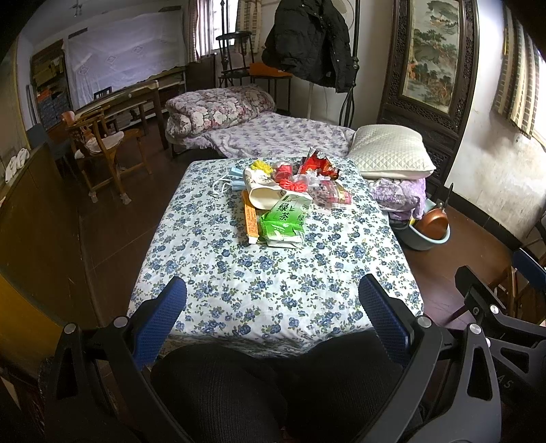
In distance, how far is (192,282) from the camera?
0.311 metres

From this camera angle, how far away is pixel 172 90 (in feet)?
9.013

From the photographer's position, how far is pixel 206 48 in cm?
224.6

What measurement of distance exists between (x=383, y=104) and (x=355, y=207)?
1.124m

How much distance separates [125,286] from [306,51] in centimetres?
157.1

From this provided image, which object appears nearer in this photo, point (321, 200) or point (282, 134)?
point (321, 200)

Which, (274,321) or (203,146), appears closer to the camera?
(274,321)

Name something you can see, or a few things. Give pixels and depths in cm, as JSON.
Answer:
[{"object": "table", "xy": [239, 293], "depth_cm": 29.8}]

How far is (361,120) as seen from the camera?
55.66 inches

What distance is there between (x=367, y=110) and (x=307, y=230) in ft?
4.637

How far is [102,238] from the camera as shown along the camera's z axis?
1.011 m

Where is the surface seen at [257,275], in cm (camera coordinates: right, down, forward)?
(-2.6, 9.1, 32.3)

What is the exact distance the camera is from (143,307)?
0.078 m

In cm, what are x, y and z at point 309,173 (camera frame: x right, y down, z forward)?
(8.2, -10.4, 47.4)

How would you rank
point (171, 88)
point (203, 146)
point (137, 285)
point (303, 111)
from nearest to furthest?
point (137, 285), point (203, 146), point (303, 111), point (171, 88)

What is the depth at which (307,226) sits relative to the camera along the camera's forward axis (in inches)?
15.77

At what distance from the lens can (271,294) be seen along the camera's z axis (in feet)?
0.984

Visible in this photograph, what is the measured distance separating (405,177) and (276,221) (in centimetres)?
56.5
